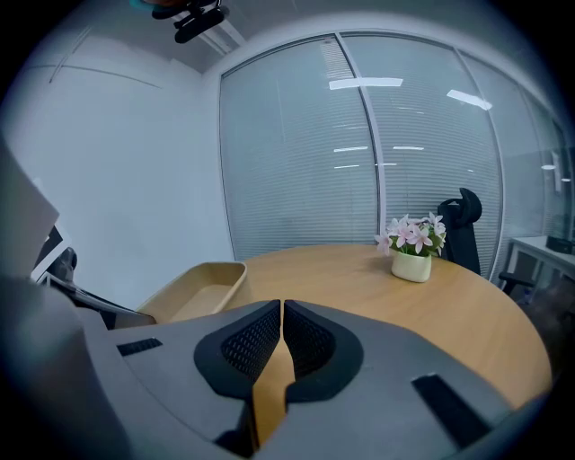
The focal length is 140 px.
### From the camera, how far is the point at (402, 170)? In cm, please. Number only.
58.4

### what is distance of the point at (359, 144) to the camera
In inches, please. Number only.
25.2

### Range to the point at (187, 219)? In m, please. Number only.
0.920

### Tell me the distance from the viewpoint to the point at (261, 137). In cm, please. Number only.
81.3

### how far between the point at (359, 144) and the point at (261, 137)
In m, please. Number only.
0.628

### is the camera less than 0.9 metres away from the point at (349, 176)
Yes.

